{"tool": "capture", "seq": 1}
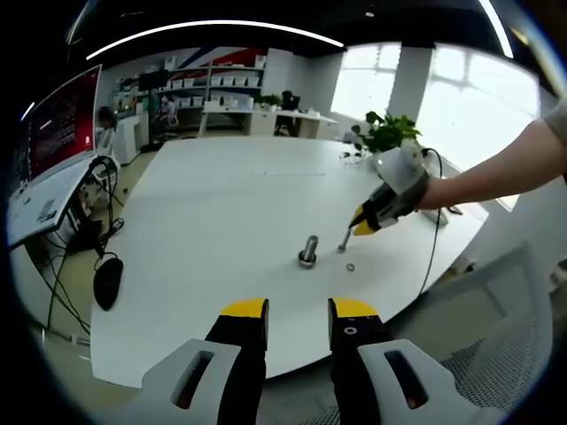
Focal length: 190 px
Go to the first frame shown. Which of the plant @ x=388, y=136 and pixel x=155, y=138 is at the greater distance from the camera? Pixel x=155, y=138
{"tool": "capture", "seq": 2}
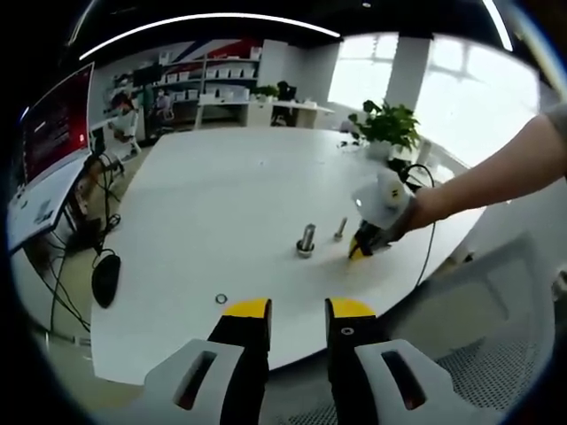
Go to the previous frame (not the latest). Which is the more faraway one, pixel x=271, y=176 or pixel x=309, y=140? Pixel x=309, y=140
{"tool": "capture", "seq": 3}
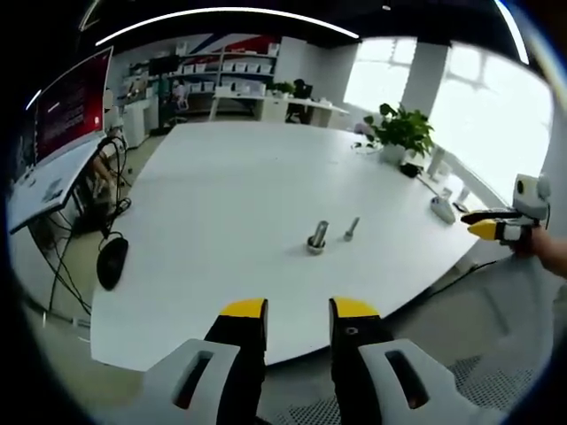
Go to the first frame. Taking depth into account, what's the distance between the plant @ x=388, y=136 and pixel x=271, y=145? 649 millimeters
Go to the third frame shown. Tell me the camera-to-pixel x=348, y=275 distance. 332 millimeters
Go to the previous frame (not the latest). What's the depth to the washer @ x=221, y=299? 259 millimeters
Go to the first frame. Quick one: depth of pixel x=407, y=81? 2158 millimeters
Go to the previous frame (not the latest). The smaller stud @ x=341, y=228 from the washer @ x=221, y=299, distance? 274 millimeters
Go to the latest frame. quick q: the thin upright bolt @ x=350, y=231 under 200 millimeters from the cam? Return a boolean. False
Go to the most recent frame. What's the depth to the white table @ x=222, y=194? 446 millimeters
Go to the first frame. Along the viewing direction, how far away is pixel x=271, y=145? 998 millimeters
